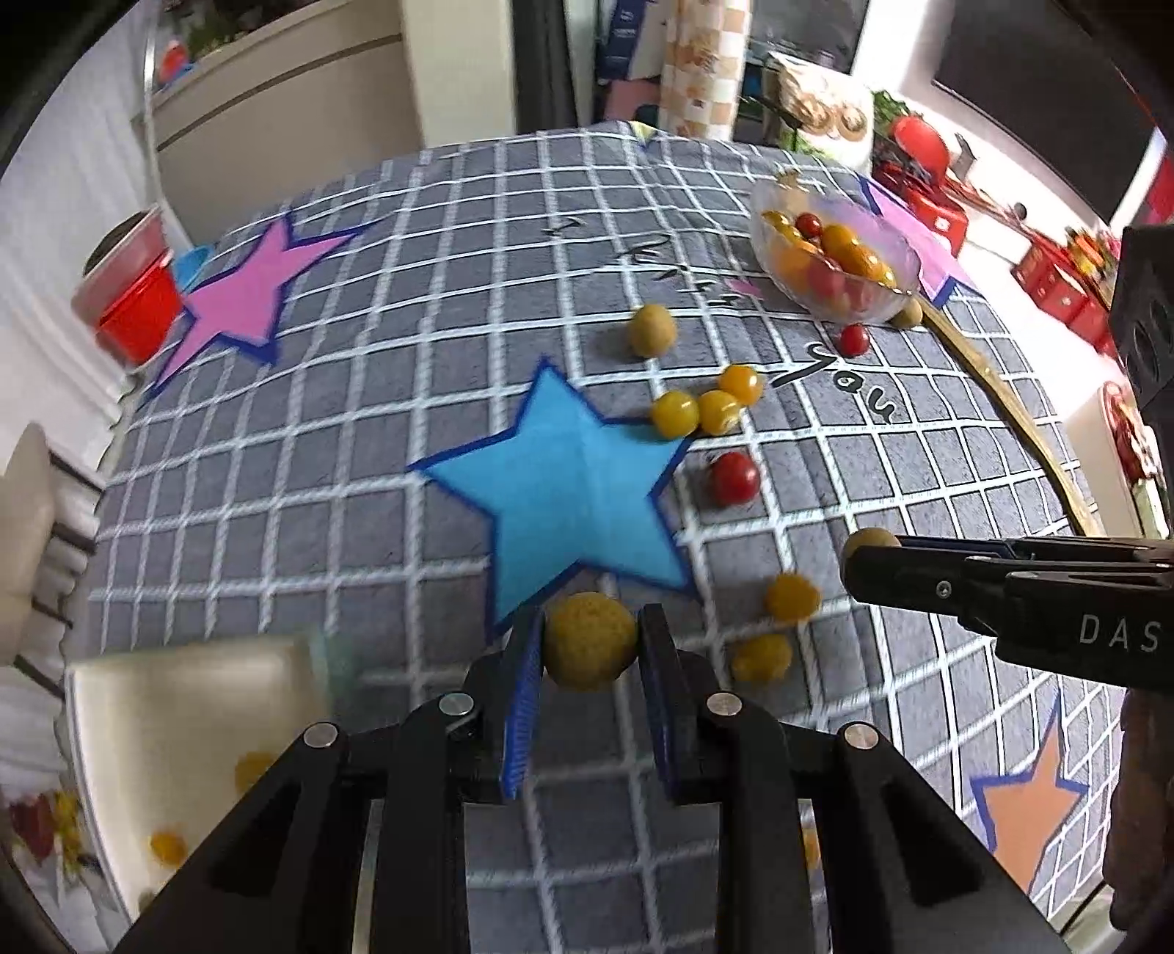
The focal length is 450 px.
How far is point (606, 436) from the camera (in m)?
0.204
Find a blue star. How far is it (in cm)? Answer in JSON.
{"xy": [565, 483], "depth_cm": 19.4}
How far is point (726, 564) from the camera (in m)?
0.180
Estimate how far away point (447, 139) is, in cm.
94.7
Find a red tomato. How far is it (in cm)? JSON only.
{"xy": [734, 478], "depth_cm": 17.9}
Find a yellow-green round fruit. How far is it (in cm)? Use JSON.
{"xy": [588, 641], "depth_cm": 10.8}
